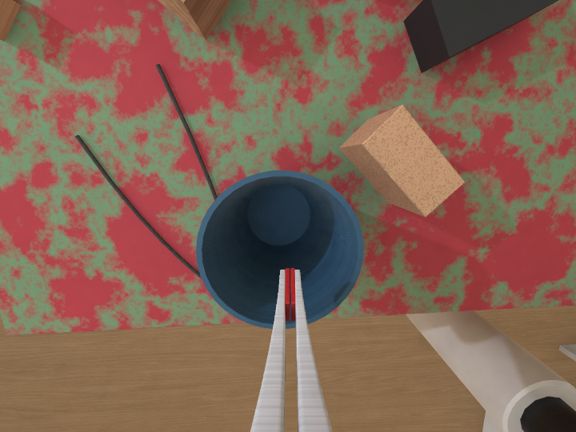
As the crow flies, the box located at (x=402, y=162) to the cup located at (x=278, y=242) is 5.0in.
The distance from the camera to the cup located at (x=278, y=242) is 9.7in.
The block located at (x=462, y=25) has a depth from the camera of 7.2in.
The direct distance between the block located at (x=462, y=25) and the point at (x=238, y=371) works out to 60.8in.
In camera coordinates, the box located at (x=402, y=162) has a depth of 6.8in.
